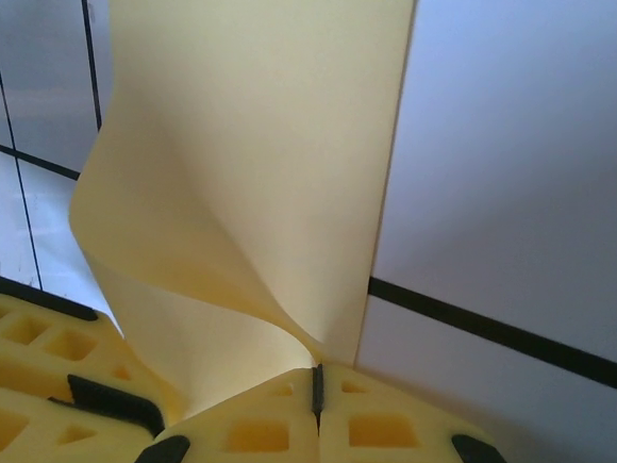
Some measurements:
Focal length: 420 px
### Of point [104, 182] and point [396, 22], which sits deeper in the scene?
Point [104, 182]

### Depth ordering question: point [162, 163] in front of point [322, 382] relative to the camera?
No

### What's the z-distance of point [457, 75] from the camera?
About 6.3 centimetres

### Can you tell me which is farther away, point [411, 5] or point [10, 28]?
Point [10, 28]

